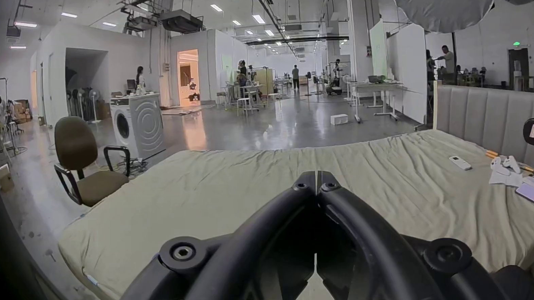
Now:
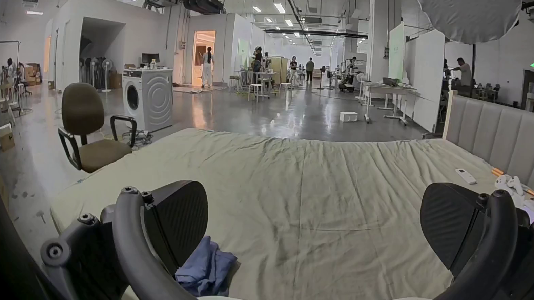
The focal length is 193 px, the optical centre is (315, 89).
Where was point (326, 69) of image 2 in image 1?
[312, 75]
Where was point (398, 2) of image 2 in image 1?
[375, 0]
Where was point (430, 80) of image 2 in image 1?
[414, 72]
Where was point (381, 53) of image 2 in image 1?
[364, 52]
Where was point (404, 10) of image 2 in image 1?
[382, 6]
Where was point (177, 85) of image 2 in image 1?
[165, 108]
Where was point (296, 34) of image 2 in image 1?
[278, 43]
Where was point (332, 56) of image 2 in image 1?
[316, 61]
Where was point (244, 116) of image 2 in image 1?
[236, 132]
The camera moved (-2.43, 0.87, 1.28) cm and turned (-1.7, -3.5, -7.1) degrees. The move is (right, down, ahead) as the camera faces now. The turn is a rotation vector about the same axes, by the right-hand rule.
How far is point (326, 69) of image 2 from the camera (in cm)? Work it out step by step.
Same point in image 1: (312, 75)
Lens distortion: small
Corrected for the turn = (312, 75) rotated by (1.7, 3.5, 7.1) degrees = (326, 70)
Shift in y = 70 - 69 = 1 px, too small to triangulate
Depth by eye ≈ 800.0 cm
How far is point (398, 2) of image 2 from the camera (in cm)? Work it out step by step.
Same point in image 1: (375, 0)
Lens distortion: too large to triangulate
Depth by eye ≈ 599.4 cm
